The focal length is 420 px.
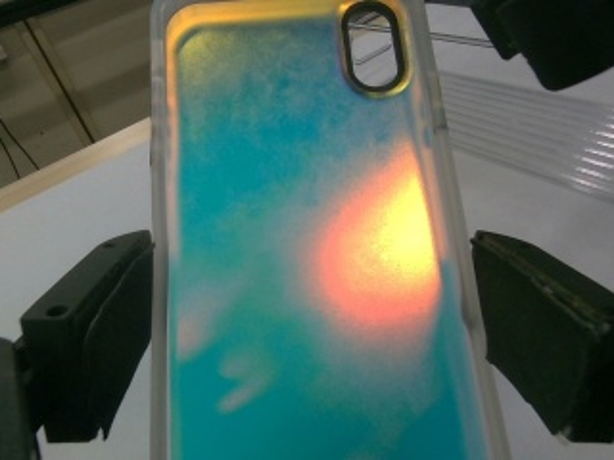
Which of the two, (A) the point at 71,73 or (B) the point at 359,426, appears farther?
(A) the point at 71,73

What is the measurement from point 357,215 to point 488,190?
19.2 cm

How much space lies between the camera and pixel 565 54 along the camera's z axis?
0.312 feet

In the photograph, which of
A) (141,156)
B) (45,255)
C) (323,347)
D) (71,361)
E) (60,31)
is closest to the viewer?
(71,361)

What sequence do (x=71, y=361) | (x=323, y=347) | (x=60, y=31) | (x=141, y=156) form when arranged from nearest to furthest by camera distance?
(x=71, y=361) < (x=323, y=347) < (x=141, y=156) < (x=60, y=31)

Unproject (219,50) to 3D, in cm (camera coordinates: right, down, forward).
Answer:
(-2.1, -4.3, 9.7)

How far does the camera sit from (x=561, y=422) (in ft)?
0.239

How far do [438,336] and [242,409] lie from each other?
0.042 meters

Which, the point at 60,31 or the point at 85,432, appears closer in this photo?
the point at 85,432

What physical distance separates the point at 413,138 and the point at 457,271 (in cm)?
3.1

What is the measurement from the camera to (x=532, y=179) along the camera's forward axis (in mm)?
258

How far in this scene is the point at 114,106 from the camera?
4.523 ft

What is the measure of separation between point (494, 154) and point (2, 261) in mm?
343

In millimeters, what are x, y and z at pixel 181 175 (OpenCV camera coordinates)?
(-28, -12, 90)

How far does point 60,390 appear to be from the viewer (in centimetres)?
6.5

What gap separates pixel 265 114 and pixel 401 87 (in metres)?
0.032

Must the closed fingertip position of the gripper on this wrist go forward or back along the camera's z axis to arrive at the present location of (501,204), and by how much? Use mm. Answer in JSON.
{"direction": "forward", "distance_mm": 132}

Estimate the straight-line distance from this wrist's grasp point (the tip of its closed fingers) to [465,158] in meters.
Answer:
0.204

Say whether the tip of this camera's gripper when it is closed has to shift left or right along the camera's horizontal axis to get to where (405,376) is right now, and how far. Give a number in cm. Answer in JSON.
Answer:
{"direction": "right", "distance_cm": 2.0}

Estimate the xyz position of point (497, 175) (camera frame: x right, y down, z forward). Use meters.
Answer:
(0.116, -0.034, 0.265)

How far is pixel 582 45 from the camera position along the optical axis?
9.1 cm

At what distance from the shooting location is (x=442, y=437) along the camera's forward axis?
8.2 centimetres

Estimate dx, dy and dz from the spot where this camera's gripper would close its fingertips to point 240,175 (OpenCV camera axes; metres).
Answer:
(-0.014, -0.020, -0.023)

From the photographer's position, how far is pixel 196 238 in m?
0.087

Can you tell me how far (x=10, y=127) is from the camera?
117.7 cm

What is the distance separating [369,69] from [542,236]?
0.199 metres
